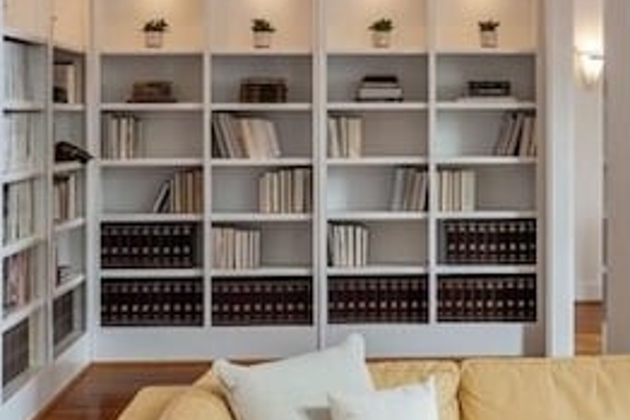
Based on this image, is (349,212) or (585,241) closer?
(349,212)

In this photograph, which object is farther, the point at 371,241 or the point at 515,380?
the point at 371,241

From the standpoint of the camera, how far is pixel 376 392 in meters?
2.62

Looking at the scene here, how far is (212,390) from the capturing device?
2719 millimetres

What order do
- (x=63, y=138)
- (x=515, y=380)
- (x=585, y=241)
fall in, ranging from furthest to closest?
(x=585, y=241) → (x=63, y=138) → (x=515, y=380)

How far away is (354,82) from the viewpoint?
582cm

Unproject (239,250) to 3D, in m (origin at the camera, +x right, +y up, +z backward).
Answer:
(-0.43, -0.23, -5.71)

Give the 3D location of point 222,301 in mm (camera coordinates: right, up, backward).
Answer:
(-519, -512, -5724)

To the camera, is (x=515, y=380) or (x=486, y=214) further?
(x=486, y=214)

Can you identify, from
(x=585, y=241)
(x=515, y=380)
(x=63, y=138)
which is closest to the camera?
(x=515, y=380)

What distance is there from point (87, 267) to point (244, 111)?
1.24 meters

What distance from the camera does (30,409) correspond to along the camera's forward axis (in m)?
4.73

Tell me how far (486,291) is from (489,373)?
9.28ft

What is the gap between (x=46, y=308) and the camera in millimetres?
4980

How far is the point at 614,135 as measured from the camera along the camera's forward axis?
13.5 feet

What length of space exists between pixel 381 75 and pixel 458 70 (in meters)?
0.47

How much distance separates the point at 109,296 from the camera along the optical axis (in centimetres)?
576

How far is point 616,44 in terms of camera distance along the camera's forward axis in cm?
401

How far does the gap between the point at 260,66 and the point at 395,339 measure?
5.88 ft

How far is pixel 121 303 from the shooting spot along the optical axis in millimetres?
5742

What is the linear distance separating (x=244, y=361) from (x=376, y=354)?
749 mm

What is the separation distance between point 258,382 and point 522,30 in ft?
12.0

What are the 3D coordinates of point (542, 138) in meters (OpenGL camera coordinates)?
(1.29, 0.41, -5.43)
